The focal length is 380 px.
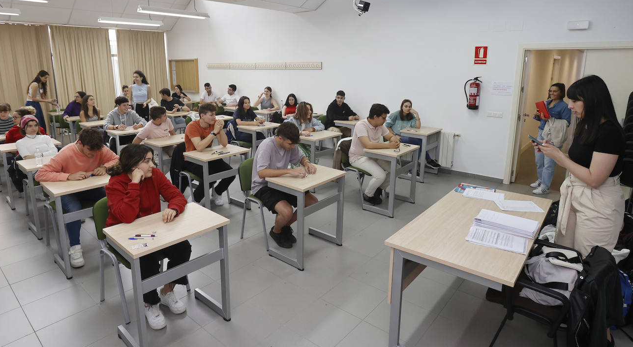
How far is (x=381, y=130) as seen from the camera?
4817mm

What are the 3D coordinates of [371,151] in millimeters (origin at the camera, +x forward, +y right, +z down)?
(4515, 649, -267)

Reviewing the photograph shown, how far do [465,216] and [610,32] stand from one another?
4.02 meters

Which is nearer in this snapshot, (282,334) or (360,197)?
(282,334)

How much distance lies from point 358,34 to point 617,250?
555 centimetres

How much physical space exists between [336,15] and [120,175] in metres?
5.92

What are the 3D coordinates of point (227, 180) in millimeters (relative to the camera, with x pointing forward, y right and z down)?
(4657, -1098, 82)

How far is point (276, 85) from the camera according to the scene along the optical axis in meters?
8.69

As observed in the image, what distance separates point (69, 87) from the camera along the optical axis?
9.76 metres

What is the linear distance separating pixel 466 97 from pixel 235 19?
593 centimetres

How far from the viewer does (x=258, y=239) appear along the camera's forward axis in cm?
385

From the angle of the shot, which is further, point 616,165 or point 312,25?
point 312,25

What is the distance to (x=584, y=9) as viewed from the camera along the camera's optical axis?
15.9ft

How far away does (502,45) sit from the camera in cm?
555

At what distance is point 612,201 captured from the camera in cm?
227

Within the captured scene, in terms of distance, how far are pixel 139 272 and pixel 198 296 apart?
2.82 feet

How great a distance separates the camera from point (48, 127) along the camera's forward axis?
9.05m

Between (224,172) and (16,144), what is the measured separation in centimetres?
224

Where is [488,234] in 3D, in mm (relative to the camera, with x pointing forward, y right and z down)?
(2256, 1017, 359)

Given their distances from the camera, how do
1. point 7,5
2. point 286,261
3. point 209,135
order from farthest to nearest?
point 7,5 > point 209,135 > point 286,261

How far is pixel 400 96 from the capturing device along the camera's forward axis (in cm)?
670

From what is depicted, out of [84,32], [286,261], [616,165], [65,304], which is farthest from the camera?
[84,32]

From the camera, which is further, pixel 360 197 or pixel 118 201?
pixel 360 197
